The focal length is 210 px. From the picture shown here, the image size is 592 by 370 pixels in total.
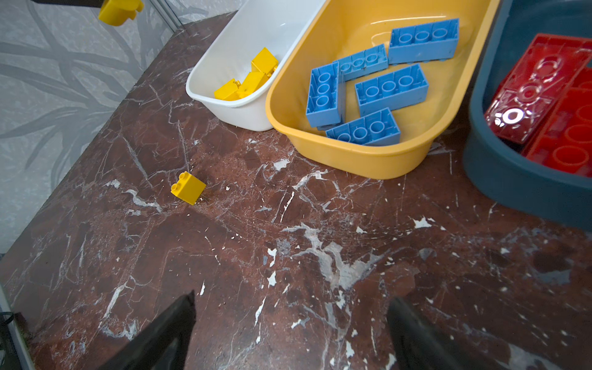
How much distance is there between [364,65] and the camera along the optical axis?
0.26 metres

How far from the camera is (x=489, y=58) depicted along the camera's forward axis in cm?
14.0

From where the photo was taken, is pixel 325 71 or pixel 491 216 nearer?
pixel 491 216

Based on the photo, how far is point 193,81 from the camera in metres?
0.31

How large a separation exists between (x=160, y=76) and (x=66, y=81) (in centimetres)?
22.8

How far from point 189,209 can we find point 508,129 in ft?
1.10

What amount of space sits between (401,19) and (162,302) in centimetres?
44.1

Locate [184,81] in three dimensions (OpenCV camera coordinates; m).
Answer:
(-0.228, -0.215, 0.459)

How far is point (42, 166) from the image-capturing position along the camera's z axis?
1.662 feet

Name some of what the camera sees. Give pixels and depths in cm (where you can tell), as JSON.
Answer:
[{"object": "blue bricks", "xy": [391, 88], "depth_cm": 21.9}, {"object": "red bricks", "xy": [544, 80]}]

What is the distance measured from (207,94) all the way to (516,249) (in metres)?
0.38

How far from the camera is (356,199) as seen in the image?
205 millimetres

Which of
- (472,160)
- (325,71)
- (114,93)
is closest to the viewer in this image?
(472,160)

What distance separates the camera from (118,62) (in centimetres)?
58.7

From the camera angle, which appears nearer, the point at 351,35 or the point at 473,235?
the point at 473,235

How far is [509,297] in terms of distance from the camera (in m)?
0.14

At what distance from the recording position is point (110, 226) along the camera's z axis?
338mm

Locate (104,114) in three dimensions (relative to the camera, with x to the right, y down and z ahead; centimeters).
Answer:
(-51.3, -18.8, 58.2)
